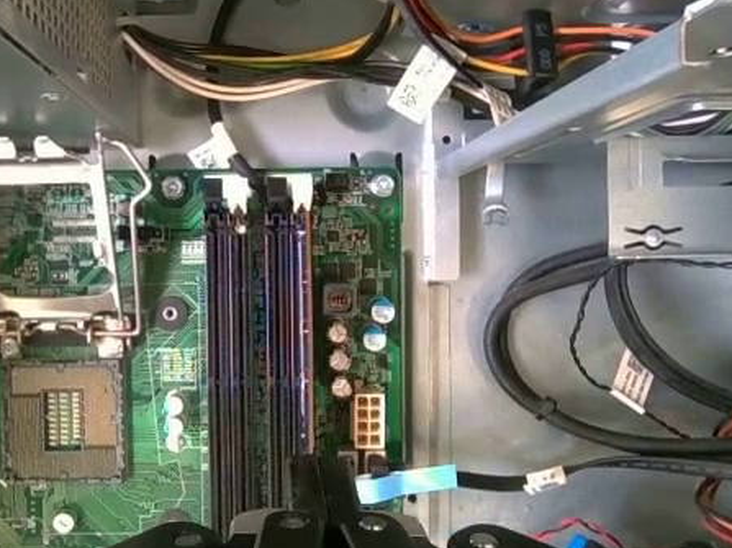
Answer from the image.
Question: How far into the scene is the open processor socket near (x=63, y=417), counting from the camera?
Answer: around 22.4 cm

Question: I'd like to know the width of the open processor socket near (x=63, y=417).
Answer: around 4.0 cm

